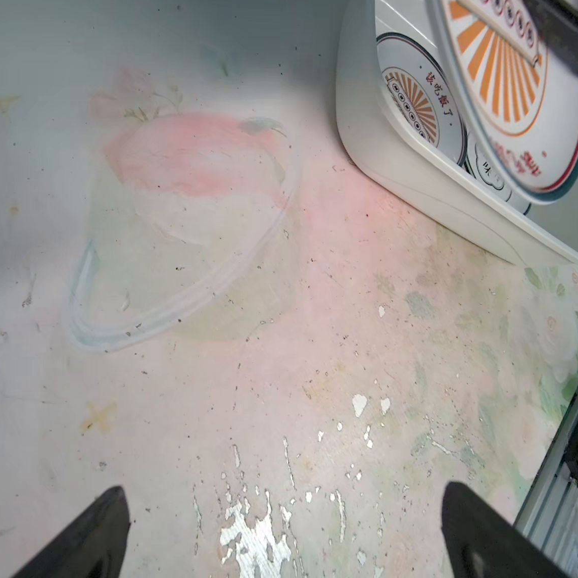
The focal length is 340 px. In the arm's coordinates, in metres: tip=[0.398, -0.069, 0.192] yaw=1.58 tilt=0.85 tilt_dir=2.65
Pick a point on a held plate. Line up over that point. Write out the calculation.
Held plate: at (510, 86)
Where the gripper would land: (168, 427)
Offset right in the picture ≈ 0.108 m
Offset up in the picture ≈ 0.155 m
Picture right, in the arm's axes = (cos(yaw), sin(yaw)) = (cos(1.58), sin(1.58)) = (-0.009, 1.000)
Picture up, in the arm's axes = (-sin(yaw), cos(yaw)) = (-1.000, -0.009)
Move = offset right × picture right + offset up × picture up = 0.108 × (-0.009, 1.000) + 0.155 × (-1.000, -0.009) = (-0.156, 0.107) m
Target = tip + move = (0.398, -0.069) + (-0.156, 0.107) = (0.242, 0.038) m
Distance to move = √((-0.156)² + 0.107²) = 0.189 m
Lined up before the move (within 0.02 m)? 0.189 ≥ 0.02, so no
